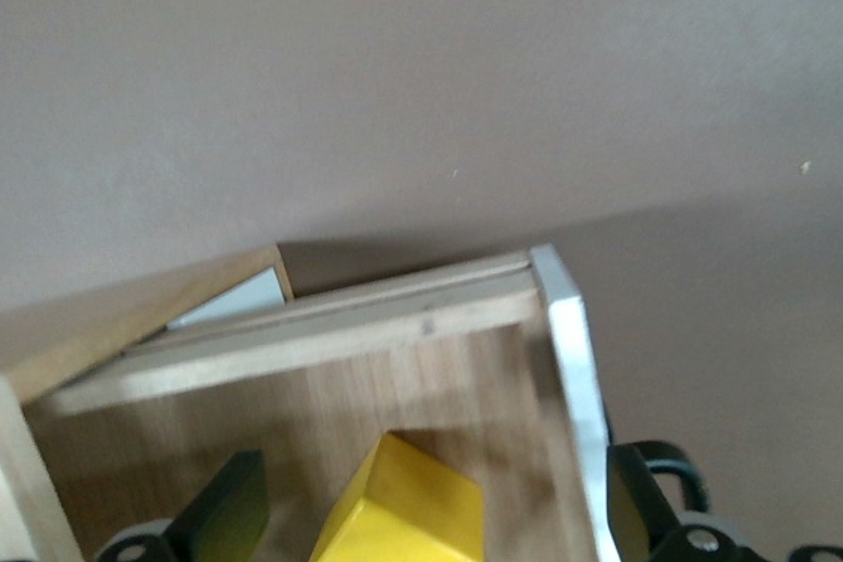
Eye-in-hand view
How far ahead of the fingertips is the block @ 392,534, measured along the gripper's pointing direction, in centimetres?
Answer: 2.4 centimetres
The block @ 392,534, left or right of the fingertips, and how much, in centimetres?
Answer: left 1.6 centimetres
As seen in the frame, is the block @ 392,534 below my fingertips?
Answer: yes
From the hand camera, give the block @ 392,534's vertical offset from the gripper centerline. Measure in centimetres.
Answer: down 3.9 centimetres
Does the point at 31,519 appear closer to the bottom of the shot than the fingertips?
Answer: yes
